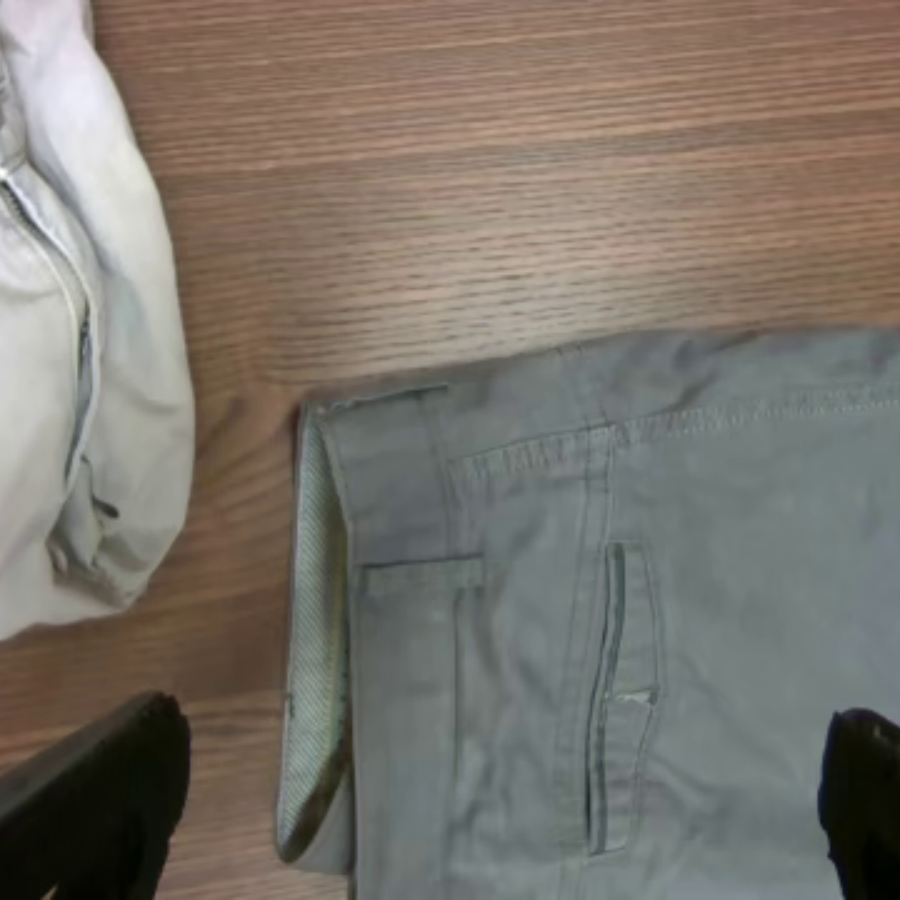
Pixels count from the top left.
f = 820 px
1. In a straight line, how far is the shorts @ (x=783, y=603) from the fingertips?
30.4 centimetres
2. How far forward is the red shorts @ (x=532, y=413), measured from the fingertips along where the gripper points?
not in this picture
